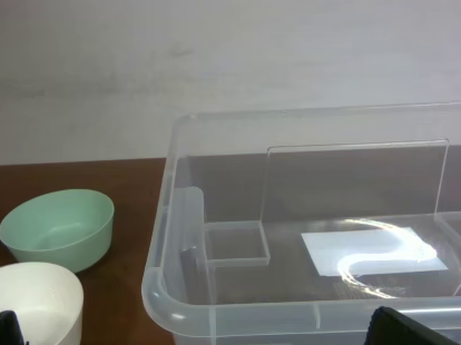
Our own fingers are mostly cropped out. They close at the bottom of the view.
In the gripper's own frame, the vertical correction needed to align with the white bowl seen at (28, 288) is 13.5 centimetres down.
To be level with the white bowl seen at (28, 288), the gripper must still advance 17.8 centimetres.
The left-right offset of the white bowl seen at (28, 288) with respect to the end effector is 15.0 centimetres left.
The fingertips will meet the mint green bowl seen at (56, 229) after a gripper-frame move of 17.2 centimetres left, 14.8 centimetres down and 30.1 centimetres forward.
